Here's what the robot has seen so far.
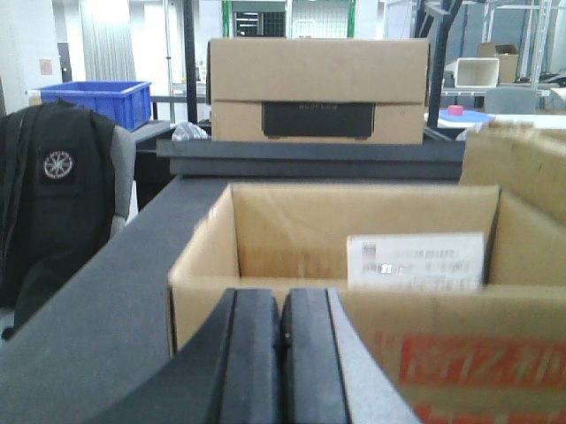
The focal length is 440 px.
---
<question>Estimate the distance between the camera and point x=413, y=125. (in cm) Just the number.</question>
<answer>100.0</answer>
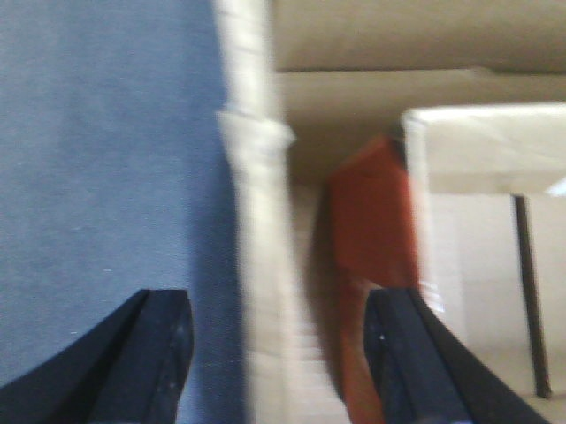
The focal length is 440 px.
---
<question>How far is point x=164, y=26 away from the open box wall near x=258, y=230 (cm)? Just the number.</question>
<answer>25.0</answer>
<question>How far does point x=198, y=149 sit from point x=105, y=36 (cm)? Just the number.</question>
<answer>10.7</answer>
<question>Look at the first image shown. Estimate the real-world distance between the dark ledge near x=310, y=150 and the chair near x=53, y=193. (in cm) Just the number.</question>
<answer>67.2</answer>
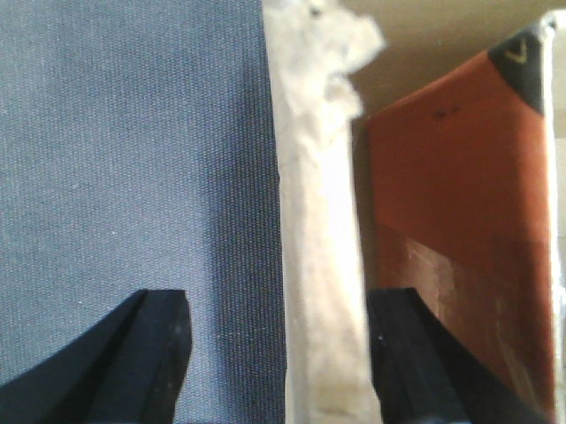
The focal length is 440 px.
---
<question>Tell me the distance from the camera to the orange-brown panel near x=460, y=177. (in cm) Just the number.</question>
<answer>12.2</answer>
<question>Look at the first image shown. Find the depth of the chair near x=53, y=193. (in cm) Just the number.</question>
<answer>111.5</answer>
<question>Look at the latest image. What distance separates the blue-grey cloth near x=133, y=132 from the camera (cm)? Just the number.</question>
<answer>24.0</answer>
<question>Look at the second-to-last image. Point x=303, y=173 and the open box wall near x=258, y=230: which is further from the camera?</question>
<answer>point x=303, y=173</answer>
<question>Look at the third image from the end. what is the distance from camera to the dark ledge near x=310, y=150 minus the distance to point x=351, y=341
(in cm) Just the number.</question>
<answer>83.4</answer>
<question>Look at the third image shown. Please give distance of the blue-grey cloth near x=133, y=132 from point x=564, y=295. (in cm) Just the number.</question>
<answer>20.7</answer>
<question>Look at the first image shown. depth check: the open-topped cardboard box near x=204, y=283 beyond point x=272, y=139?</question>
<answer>no</answer>
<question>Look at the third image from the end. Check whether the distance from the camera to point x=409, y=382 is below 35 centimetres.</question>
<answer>yes</answer>
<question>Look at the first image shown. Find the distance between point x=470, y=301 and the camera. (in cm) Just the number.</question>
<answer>21.0</answer>
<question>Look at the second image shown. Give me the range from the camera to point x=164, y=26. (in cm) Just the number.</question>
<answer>31.6</answer>
